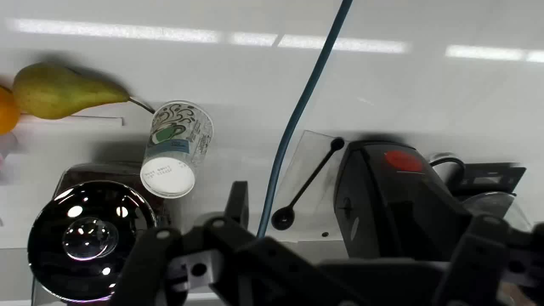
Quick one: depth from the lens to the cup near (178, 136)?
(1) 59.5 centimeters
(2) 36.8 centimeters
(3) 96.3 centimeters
2
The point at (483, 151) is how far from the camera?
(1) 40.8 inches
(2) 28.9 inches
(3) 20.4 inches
3
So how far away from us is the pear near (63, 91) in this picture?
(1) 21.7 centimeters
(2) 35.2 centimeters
2
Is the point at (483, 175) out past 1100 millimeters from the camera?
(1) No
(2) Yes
1
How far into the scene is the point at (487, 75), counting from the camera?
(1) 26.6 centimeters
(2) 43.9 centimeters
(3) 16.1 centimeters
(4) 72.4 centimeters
2
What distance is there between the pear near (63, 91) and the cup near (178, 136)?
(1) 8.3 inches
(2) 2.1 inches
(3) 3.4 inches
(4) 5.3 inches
4
